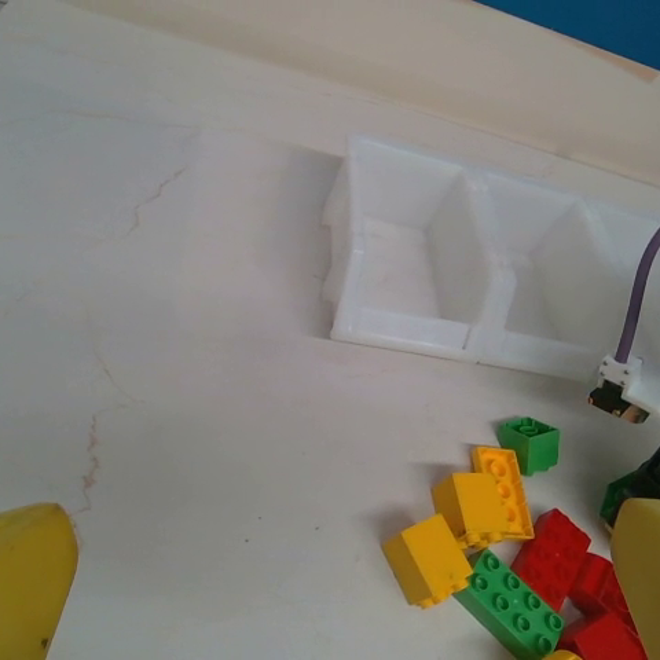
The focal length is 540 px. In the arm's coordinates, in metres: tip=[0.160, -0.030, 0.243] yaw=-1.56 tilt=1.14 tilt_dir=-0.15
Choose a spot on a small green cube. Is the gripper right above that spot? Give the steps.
Small green cube: at (530, 443)
Going straight down, the gripper lands: below the image
Error right in the image ≈ 0.214 m
Error up in the image ≈ 0.144 m
Image right, in the arm's axes = (cos(yaw), sin(yaw)) = (cos(-1.56), sin(-1.56)) = (0.011, -1.000)
Image up, in the arm's axes = (-sin(yaw), cos(yaw)) = (1.000, 0.011)
Move = error right · image right + error up · image up = 0.214 · (0.011, -1.000) + 0.144 · (1.000, 0.011) = (0.146, -0.212) m
New position = tip + move = (0.160, -0.030) + (0.146, -0.212) = (0.306, -0.242) m
Length of the move = √(0.146² + (-0.212)²) = 0.257 m
Lined up (within 0.02 m)? 0.257 ≥ 0.02, so no
